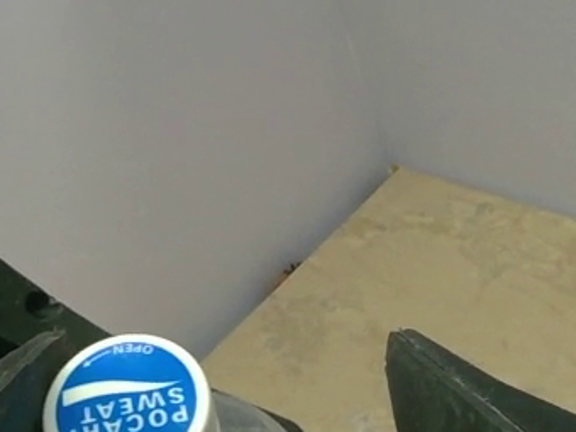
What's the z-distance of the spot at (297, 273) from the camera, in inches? about 36.9 inches
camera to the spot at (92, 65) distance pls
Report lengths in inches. about 28.2 inches
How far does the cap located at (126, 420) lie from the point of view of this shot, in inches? about 4.9 inches
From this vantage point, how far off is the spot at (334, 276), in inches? about 35.8 inches
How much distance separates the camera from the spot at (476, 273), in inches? about 33.2 inches
